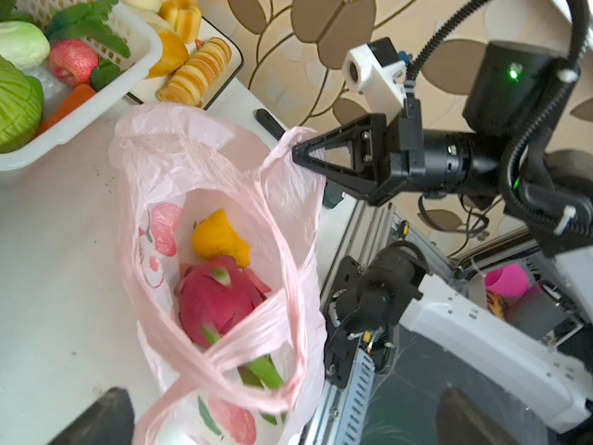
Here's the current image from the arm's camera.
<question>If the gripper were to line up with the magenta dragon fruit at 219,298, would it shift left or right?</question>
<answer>left</answer>
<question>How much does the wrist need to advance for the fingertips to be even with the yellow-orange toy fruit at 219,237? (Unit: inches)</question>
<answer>11</answer>
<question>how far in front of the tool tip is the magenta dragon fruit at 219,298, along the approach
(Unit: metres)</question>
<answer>0.20</answer>
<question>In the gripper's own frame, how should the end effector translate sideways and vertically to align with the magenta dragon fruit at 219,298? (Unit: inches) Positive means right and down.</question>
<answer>[-2, 5]</answer>
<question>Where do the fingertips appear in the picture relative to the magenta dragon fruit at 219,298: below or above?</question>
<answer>below</answer>
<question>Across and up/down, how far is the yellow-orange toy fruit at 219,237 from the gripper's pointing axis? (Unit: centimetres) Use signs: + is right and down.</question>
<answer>[-7, 10]</answer>
